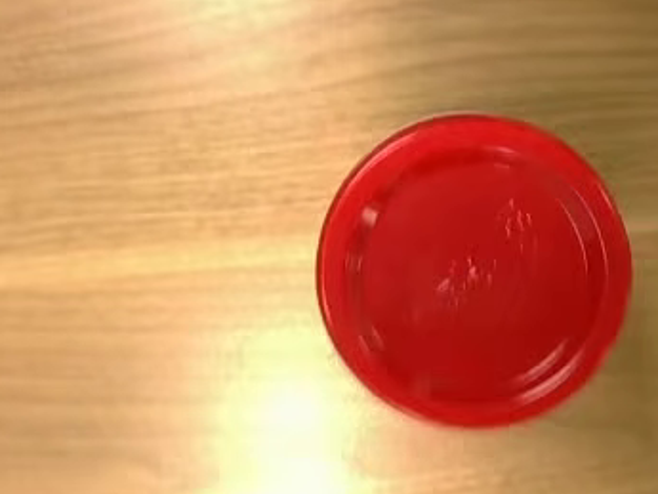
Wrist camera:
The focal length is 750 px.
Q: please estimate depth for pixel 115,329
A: About 27.4 centimeters.
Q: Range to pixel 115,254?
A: About 27.3 centimeters.
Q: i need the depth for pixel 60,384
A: About 27.9 centimeters.
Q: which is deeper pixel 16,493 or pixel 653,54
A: Pixel 16,493.
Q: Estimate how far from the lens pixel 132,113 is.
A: About 27.0 centimeters.
